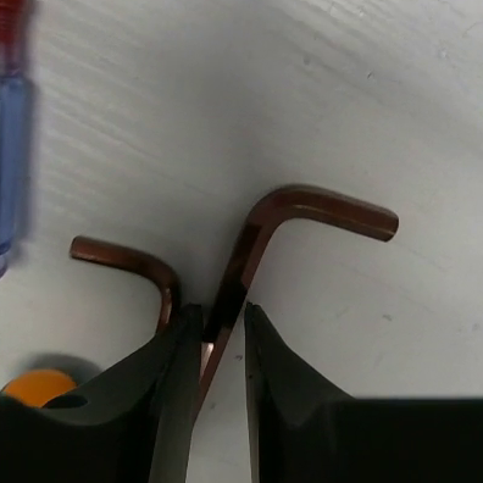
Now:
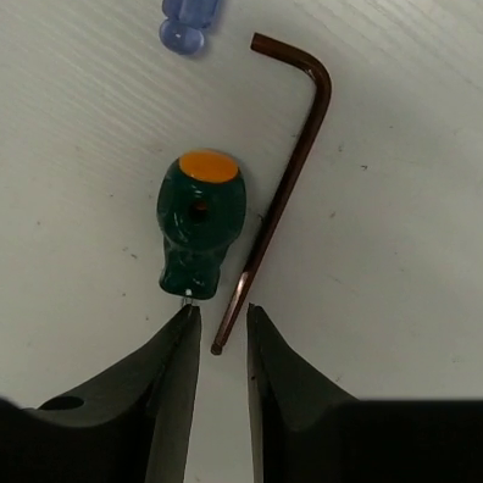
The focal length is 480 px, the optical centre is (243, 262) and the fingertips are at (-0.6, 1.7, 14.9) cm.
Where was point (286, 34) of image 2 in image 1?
[114, 233]
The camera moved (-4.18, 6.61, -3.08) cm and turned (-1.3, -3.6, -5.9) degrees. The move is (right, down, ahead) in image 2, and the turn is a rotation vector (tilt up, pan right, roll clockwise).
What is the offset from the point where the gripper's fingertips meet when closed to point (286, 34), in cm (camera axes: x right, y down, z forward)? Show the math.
Match in image 1: (114, 233)
Lens distortion: small
Without the rotation = (114, 233) rotated by (1.3, 3.6, 5.9) degrees = (150, 211)
Parallax in y = 211 - 34 = 177 px
Pixels from centre = 211 - 262 = -51 px
Depth = (focal length * move down - pixels from centre * move ahead) / parallax = (480 * 6.61 - (-51) * (-3.08)) / 177 = (3172.8 - 157.08) / 177 = 3015.72 / 177 = 17.0 cm
Right of the camera = (x - centre x) * depth / focal length = (286 - 243) * 17.0 / 480 = 1.5 cm
Down from the camera = (y - centre y) * depth / focal length = (34 - 262) * 17.0 / 480 = -8.1 cm
From the fingertips = (right, down, depth) - fingertips = (1.5, -8.1, 17.0) - (-0.6, 1.7, 14.9) = (2.1, -9.8, 2.1) cm
Between the fingers? no
